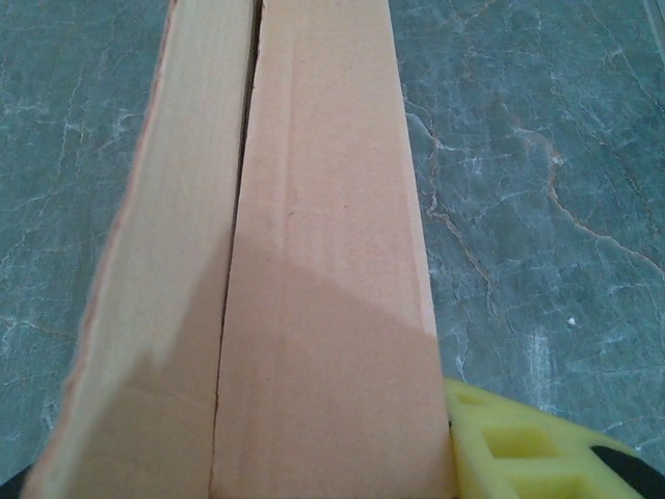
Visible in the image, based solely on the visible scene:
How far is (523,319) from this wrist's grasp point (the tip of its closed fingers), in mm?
123

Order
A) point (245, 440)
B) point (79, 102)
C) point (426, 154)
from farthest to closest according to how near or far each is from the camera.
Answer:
point (79, 102), point (426, 154), point (245, 440)

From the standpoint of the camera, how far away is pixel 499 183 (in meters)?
0.220

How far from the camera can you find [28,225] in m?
0.210

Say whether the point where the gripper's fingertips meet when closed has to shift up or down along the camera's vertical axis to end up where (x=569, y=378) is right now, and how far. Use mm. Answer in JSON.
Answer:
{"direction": "down", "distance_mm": 19}

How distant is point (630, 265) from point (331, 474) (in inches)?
7.81

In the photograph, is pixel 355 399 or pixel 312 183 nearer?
pixel 355 399

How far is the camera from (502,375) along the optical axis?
0.170 metres

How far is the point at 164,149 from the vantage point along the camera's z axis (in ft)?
0.273

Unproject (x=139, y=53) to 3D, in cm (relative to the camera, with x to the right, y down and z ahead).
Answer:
(-13.0, -13.6, 28.0)

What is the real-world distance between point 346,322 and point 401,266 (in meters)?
0.016

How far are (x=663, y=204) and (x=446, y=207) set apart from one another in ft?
0.374

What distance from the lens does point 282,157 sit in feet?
0.296

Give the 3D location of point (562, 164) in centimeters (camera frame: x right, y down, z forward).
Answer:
(13.1, -4.8, 22.6)

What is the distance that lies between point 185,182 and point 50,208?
0.179m

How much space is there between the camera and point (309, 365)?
69mm

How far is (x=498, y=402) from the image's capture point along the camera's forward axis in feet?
0.260

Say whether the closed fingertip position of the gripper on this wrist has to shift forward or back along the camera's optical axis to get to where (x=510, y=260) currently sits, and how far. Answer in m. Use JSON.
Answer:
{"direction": "forward", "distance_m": 0.103}

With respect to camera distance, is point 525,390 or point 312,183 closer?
point 312,183

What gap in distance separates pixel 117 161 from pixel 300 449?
22.0cm

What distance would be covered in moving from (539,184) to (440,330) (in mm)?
104

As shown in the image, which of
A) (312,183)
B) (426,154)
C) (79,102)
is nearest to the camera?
(312,183)

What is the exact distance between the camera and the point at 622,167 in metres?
0.224

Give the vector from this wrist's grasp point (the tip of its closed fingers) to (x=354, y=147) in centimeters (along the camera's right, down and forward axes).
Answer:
(0.5, -5.8, 0.0)

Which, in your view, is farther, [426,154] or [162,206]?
[426,154]

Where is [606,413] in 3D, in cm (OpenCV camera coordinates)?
(11.1, 6.5, 16.1)

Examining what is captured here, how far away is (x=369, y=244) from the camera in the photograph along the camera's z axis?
81 mm
